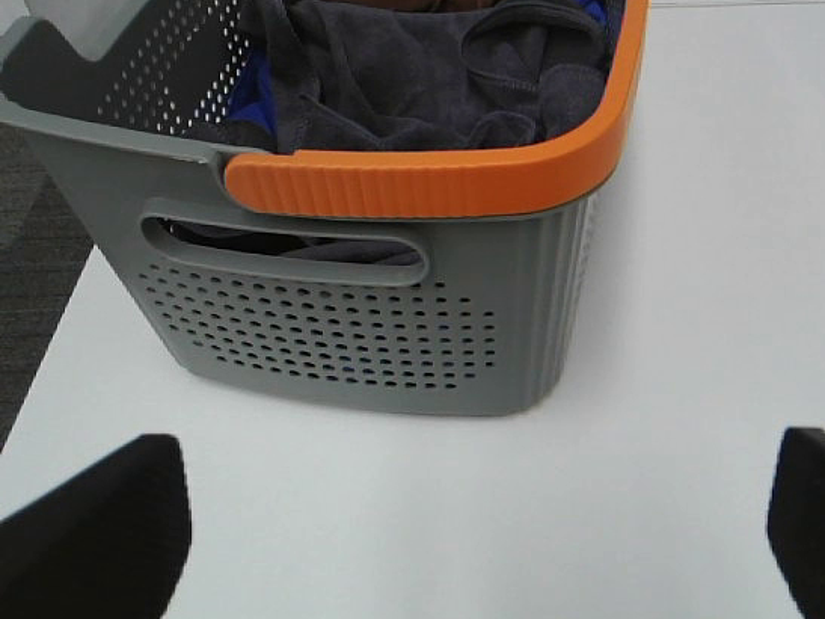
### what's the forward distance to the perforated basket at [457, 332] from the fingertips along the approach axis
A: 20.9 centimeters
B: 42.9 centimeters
A

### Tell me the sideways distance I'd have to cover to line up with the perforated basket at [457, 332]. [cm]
left 0.7 centimeters

